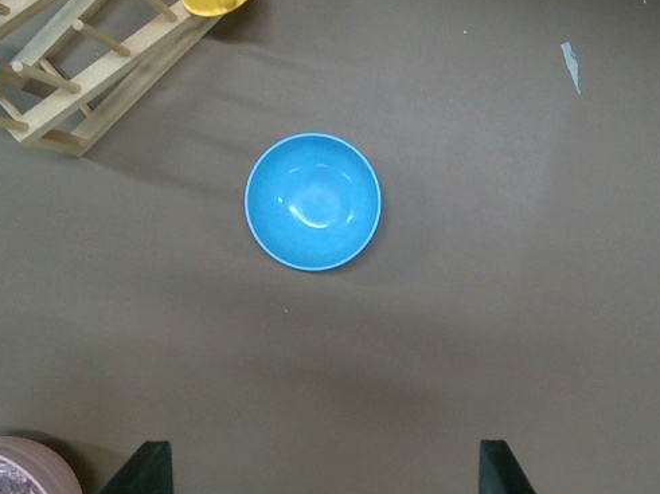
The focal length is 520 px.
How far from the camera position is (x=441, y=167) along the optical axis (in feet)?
1.798

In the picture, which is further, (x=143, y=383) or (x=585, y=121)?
(x=143, y=383)

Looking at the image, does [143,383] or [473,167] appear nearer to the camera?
[473,167]

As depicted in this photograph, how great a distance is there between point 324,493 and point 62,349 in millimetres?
343

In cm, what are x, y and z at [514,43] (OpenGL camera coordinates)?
(19.1, 21.1, -53.1)

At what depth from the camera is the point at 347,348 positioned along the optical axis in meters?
0.573

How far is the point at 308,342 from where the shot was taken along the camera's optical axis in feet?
1.894

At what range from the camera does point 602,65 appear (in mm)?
522

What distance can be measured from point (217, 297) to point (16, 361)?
0.827 ft

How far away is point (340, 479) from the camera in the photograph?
0.583m

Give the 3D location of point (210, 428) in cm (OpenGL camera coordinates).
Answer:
(-13.6, -20.8, -59.8)

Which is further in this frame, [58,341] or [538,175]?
[58,341]

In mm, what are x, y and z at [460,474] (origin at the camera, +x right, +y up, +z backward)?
(146, -254, -567)

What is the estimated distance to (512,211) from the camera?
0.542m

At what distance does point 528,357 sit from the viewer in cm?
55.0

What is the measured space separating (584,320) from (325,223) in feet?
0.968

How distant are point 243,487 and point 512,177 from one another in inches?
18.09

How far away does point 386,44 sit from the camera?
1.790ft

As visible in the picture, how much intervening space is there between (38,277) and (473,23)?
0.555 metres

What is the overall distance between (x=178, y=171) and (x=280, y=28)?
18.8 cm

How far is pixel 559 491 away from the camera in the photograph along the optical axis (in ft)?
1.821
